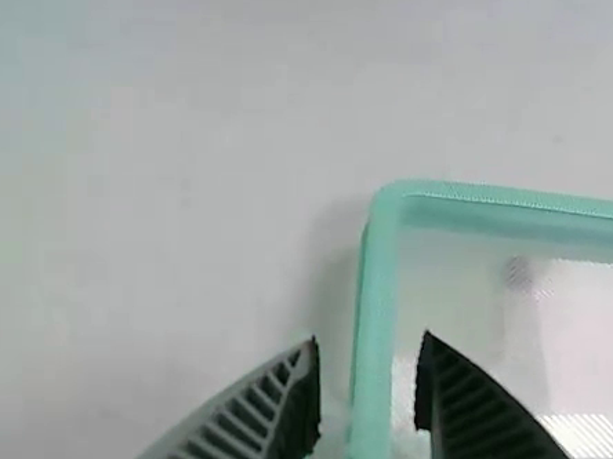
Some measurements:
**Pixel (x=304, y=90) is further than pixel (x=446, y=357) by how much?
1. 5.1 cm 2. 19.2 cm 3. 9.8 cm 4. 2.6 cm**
2.

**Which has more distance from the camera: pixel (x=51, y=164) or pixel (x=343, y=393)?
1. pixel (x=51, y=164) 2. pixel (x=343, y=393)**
1.

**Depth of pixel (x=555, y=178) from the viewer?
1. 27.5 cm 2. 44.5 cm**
1.

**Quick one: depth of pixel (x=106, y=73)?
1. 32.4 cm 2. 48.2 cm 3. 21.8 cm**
1.

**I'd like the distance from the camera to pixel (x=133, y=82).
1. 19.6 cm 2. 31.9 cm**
2.

